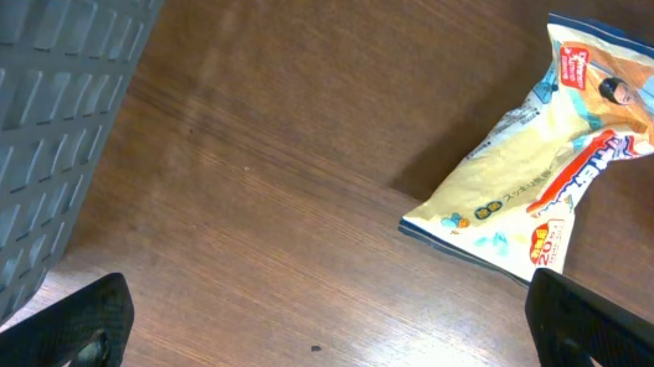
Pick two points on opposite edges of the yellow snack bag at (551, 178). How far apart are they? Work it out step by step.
Real size ~ 17.5 cm
Endpoints: (489, 264), (648, 46)
Size in pixels = sqrt((648 - 489)**2 + (264 - 46)**2) = 270 px
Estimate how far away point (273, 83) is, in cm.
31.0
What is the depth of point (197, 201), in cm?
31.9
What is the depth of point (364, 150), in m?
0.317
